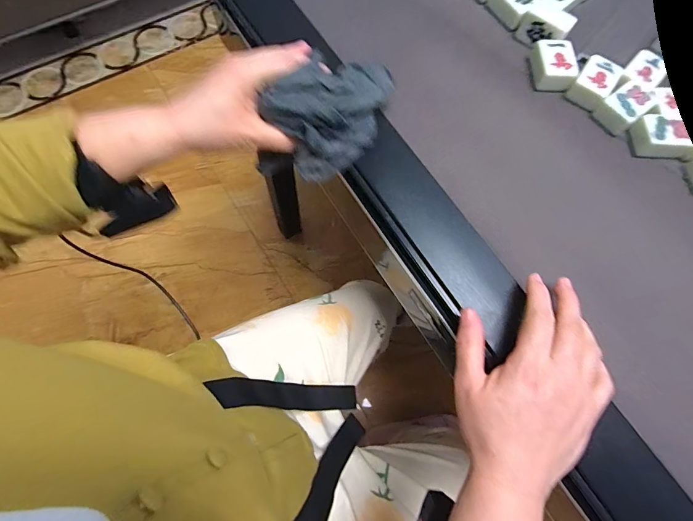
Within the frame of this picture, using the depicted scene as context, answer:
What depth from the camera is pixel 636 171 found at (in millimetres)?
381

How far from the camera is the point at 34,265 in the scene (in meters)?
1.06

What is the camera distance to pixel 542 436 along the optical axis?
0.814 ft

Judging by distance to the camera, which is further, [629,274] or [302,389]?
[302,389]

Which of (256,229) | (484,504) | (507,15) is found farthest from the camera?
(256,229)

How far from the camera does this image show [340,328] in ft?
1.72

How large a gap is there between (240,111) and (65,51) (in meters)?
1.49

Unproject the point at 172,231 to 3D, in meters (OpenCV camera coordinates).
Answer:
(-0.534, -0.088, 1.127)

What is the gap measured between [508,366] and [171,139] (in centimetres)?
32.0

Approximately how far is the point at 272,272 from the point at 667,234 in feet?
3.01

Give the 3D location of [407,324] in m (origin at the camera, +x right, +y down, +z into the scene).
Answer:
(0.176, 0.185, 1.066)

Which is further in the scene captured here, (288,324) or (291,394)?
(288,324)

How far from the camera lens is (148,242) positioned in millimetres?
1115

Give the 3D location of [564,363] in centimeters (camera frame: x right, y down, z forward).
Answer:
(15.5, 7.3, 26.1)

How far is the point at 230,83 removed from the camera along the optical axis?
1.021 feet

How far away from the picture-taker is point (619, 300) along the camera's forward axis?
375mm

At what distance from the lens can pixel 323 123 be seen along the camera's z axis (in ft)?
1.02

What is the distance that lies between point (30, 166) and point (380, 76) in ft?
0.97

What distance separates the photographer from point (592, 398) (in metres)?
0.26

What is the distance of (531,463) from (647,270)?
0.25 m

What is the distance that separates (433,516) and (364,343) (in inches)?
10.85

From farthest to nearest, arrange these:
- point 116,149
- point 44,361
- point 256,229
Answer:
point 256,229, point 116,149, point 44,361

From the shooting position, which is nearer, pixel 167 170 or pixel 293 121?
pixel 293 121
